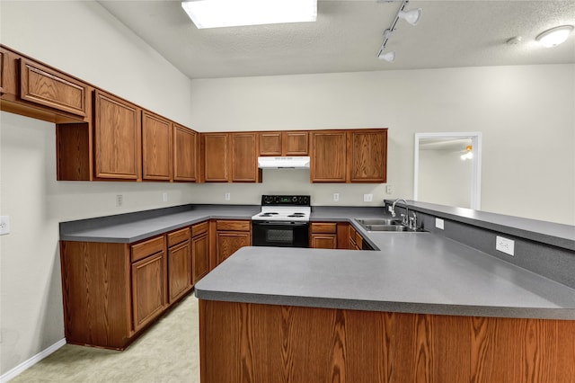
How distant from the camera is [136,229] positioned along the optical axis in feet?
7.47

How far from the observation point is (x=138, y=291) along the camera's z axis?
2080 millimetres

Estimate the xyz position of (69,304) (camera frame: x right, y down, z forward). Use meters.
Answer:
(-1.80, 0.93, 2.03)

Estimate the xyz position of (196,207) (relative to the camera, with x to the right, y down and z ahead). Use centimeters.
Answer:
(-148, 26, 399)

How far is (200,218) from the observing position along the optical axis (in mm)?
3109

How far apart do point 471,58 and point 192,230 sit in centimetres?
421

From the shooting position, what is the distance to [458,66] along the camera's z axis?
3.46m

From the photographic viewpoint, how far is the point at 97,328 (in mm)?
2004

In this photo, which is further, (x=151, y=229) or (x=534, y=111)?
(x=534, y=111)

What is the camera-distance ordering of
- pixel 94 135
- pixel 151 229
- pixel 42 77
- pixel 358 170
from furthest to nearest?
1. pixel 358 170
2. pixel 151 229
3. pixel 94 135
4. pixel 42 77

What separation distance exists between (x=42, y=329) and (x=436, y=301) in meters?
2.70

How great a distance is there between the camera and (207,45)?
2920mm

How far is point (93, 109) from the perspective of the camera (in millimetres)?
1933

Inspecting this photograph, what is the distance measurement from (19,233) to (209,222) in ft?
6.00

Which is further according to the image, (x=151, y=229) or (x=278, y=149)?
(x=278, y=149)

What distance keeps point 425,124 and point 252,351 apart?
147 inches

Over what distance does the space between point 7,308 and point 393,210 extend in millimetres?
3590

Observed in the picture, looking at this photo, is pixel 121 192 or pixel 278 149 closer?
pixel 121 192

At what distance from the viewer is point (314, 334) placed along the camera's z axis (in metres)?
0.99

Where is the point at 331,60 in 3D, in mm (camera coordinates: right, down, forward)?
(593, -1742, 3281)

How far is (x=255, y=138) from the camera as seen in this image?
3.51 metres

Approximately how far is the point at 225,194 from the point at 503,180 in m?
4.08

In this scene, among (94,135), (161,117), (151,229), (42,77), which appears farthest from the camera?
(161,117)
